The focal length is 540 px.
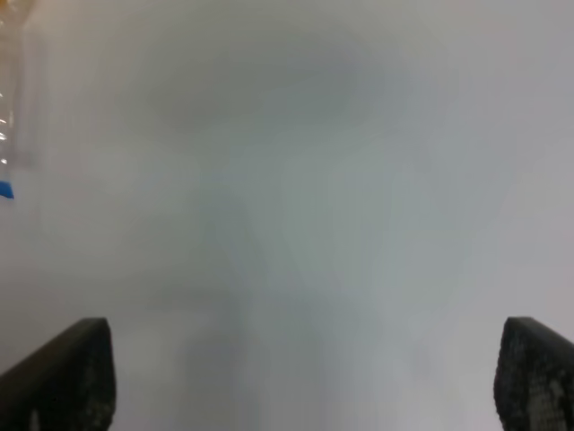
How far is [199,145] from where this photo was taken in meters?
0.338

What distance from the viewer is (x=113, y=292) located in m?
0.319

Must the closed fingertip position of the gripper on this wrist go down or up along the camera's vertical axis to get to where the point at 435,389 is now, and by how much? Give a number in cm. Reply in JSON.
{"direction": "down", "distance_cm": 6.7}

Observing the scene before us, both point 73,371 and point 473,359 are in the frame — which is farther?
point 473,359

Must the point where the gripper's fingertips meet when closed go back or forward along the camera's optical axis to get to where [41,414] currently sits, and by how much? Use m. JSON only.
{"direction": "back", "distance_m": 0.030}

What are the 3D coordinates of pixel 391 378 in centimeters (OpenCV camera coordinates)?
(5.8, 9.2, 31.1)

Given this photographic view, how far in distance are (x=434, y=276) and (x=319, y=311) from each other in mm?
71

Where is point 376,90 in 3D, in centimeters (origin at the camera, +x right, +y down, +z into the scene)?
(5.5, -8.0, 34.7)

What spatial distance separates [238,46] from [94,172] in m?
0.120

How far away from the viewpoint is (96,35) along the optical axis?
1.150ft

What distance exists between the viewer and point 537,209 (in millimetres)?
333

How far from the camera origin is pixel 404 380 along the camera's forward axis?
1.019ft

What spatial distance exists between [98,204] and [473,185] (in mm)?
227

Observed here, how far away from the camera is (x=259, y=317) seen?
0.316m

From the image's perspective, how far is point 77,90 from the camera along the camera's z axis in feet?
1.126

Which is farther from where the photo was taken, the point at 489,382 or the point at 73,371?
the point at 489,382

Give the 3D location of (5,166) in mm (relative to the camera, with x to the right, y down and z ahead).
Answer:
(-171, -30, 333)

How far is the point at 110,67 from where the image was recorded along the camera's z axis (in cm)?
34.7

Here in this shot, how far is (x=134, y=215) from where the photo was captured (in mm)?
328

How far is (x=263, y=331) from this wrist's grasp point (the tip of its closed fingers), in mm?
199

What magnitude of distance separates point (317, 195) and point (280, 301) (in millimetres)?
68

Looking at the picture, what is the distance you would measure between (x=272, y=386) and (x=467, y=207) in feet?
0.514

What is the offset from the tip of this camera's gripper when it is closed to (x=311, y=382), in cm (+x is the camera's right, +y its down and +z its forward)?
(1.0, 6.3, 18.9)

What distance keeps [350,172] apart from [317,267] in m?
0.062
